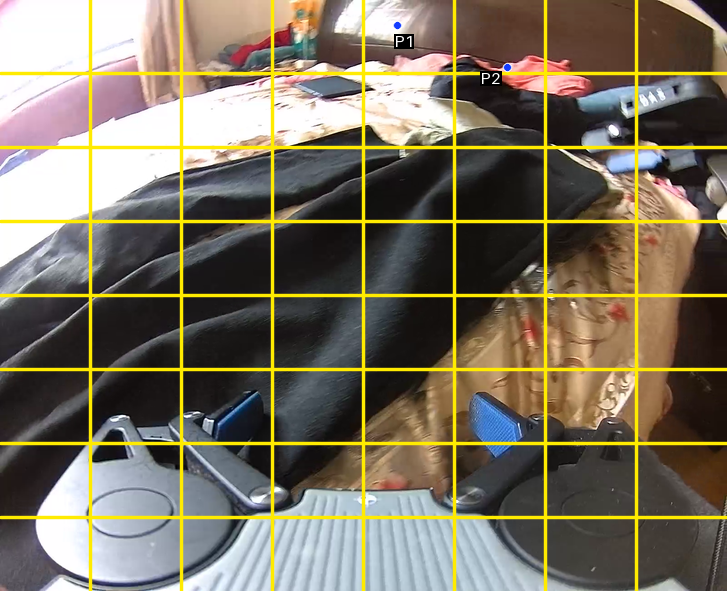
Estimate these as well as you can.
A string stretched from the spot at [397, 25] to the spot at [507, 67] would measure 51.8 cm.
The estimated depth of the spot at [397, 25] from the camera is 92.5 cm.
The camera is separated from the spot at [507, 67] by 71.9 cm.
